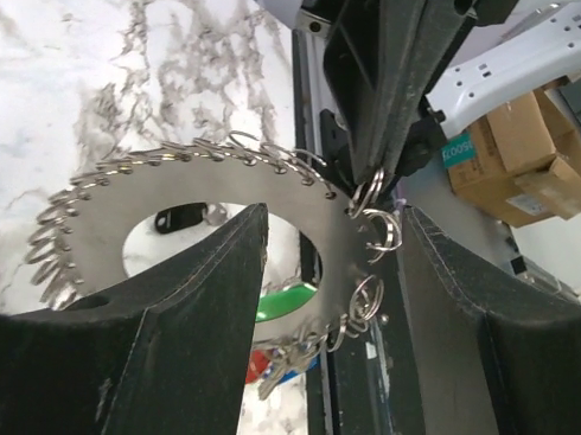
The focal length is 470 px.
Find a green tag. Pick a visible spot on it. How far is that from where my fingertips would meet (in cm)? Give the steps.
Where the fingertips would meet: pixel (333, 214), depth ≈ 14.9 cm
Green tag: pixel (459, 151), depth ≈ 85.5 cm
Forward = object depth − fingertip depth = 85.5 − 14.9 = 70.6 cm
Right of the fingertips ≈ 20.2 cm
Down from the fingertips ≈ -2.8 cm
Straight-line distance = √(forward² + right² + down²) = √(70.6² + 20.2² + (-2.8)²) = 73.5 cm
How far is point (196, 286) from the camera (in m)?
0.083
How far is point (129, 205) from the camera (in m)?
0.184
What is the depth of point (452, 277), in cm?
8.7
